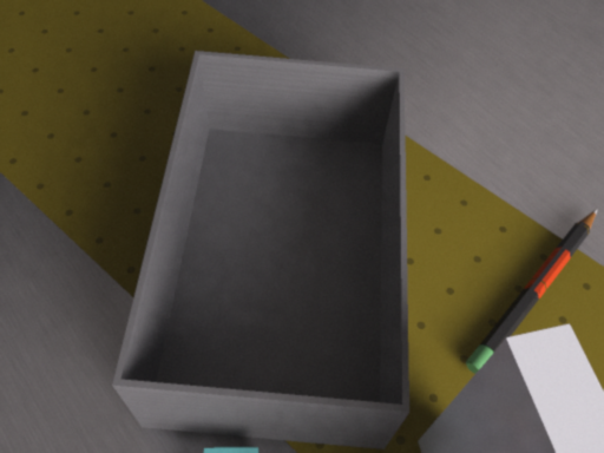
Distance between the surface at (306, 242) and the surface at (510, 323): 12.1cm
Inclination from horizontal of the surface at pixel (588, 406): 0 degrees
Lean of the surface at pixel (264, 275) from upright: 90 degrees
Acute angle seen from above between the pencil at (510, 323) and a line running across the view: 48 degrees
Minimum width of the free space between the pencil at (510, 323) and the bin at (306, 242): 4.2cm
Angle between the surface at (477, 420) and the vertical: 0 degrees
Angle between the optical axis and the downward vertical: 32 degrees
